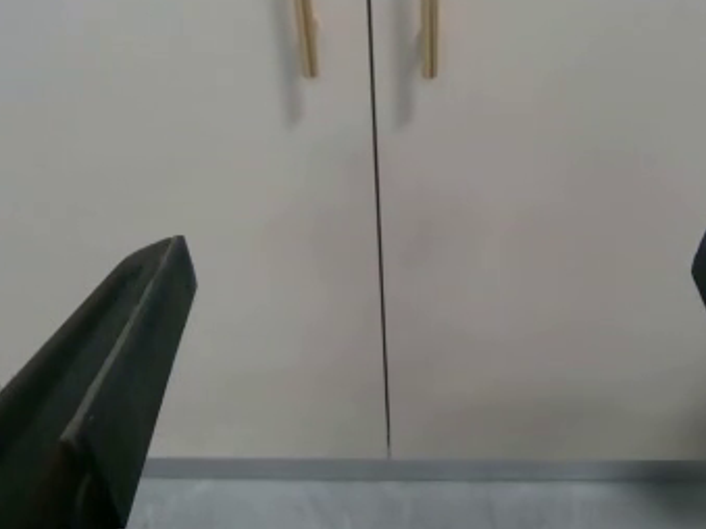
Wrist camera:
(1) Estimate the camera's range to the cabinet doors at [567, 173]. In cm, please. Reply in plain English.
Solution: Approximately 50.0 centimetres.
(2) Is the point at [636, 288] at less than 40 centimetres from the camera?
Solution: no
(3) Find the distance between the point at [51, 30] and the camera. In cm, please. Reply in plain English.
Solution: Depth: 46.5 centimetres.
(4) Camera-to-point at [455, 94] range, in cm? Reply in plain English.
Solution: It's 47.0 centimetres away.
